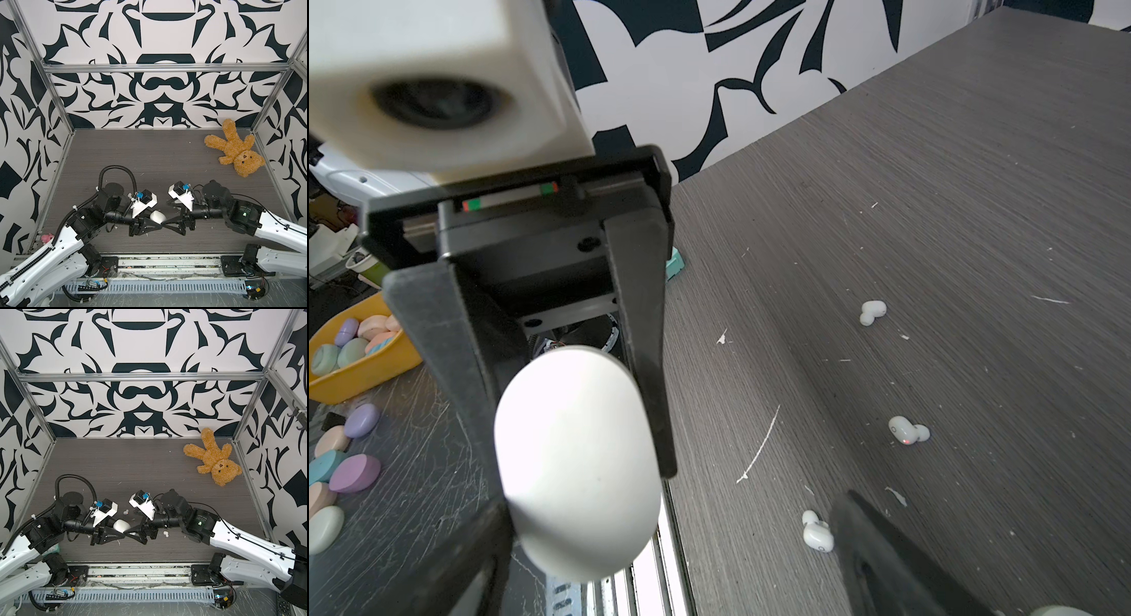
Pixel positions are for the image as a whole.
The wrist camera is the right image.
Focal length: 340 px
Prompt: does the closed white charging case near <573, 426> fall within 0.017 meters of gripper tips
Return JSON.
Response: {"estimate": false}

